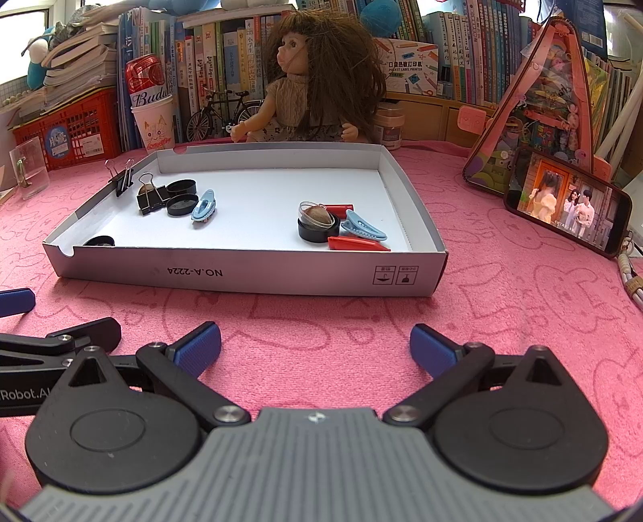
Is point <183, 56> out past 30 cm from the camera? Yep.
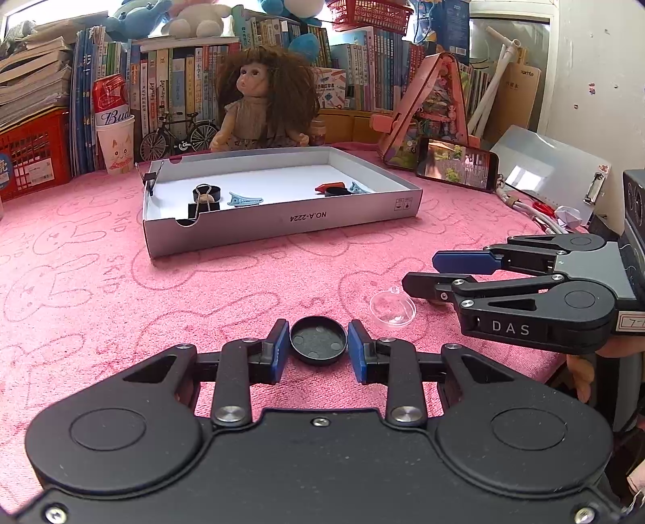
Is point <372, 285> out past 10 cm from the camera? Yep.
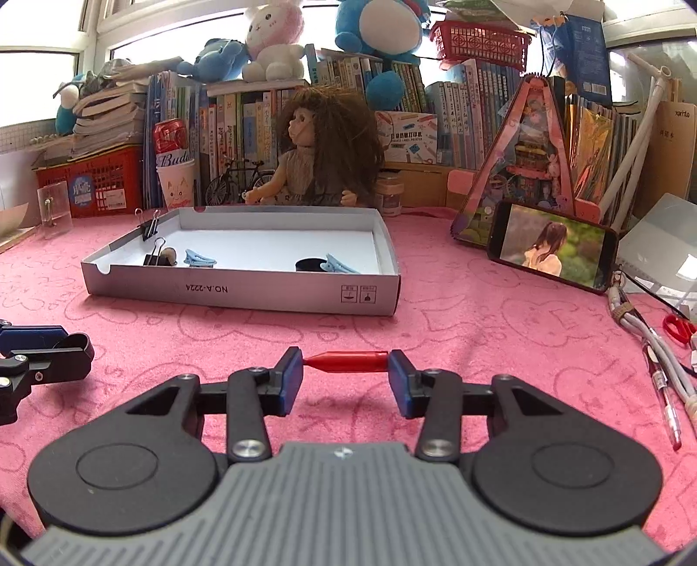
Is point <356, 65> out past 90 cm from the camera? Nope.
